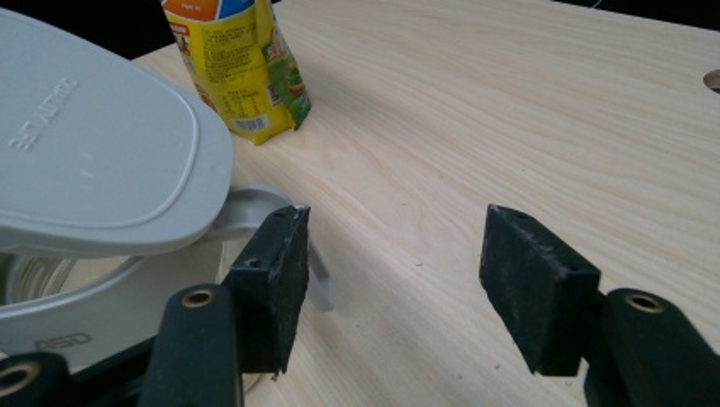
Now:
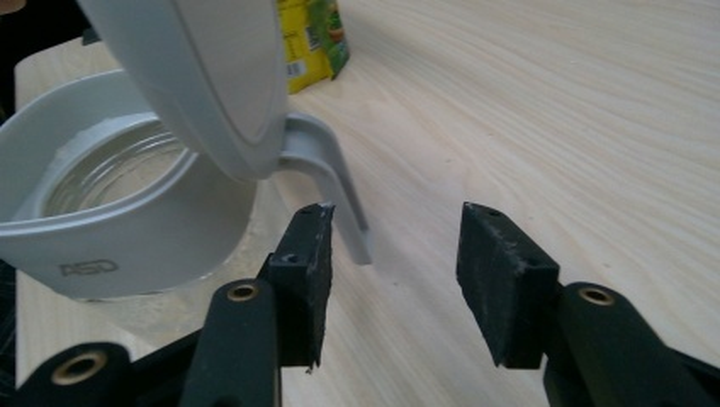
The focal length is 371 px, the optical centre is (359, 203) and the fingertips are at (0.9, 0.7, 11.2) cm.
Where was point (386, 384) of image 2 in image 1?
out of view
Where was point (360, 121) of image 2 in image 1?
[322, 169]
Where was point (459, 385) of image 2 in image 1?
out of view
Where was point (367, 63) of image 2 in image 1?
[327, 113]
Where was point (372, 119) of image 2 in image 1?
[333, 167]
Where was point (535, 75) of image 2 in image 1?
[478, 119]
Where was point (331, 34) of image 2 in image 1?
[292, 90]
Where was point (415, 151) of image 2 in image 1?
[373, 197]
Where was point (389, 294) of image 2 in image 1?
[352, 336]
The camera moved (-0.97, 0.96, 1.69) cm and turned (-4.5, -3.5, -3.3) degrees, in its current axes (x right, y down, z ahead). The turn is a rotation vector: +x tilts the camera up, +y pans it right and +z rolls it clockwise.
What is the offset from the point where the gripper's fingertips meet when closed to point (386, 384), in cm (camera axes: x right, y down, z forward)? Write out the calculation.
In image 1: out of view, so can't triangulate
Depth by eye ≈ 15.3 cm
Right of the camera = (x − centre x) × depth ÷ focal length = (386 − 359) × 15.3 ÷ 371 = 1.1 cm
Down from the camera = (y − centre y) × depth ÷ focal length = (384 − 203) × 15.3 ÷ 371 = 7.5 cm
Offset = (right, down, depth) − fingertips = (1.1, 7.5, 15.3) − (0.9, 0.7, 11.2) = (0.2, 6.8, 4.1) cm
Would closing now pinch that exact spot? no
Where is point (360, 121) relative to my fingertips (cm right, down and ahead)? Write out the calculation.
In image 1: (322, 169)
Lens distortion: small
Corrected for the turn = (322, 169) rotated by (4.5, 3.5, 3.3) degrees = (347, 138)
Parallax in y = 138 − 121 = 17 px
Pixels from centre = 138 − 203 = -65 px
Depth = (focal length × move down − pixels from centre × move ahead) ÷ parallax = (371 × 0.96 − (-65) × 1.69) ÷ 17 = (356.16 − (-109.85)) ÷ 17 = 466.01 ÷ 17 = 27.4 cm
Right of the camera = (x − centre x) × depth ÷ focal length = (360 − 359) × 27.4 ÷ 371 = 0.1 cm
Down from the camera = (y − centre y) × depth ÷ focal length = (121 − 203) × 27.4 ÷ 371 = -6.1 cm
Offset = (right, down, depth) − fingertips = (0.1, -6.1, 27.4) − (0.9, 0.7, 11.2) = (-0.8, -6.8, 16.2) cm
Would closing now pinch that exact spot? no
